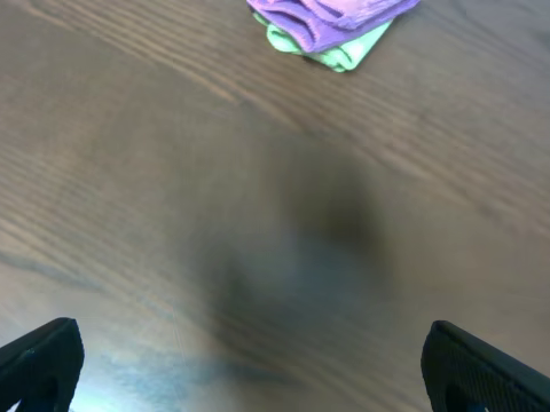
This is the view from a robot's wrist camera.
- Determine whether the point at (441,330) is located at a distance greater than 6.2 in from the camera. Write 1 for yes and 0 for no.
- 0
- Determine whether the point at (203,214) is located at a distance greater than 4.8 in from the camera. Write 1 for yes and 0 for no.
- 1
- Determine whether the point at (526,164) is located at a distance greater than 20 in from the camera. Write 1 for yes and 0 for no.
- 0
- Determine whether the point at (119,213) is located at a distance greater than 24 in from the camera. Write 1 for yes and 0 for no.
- 0
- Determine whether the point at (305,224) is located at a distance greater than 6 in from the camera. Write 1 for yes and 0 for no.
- 1
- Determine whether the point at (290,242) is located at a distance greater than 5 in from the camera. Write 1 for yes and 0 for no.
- 1
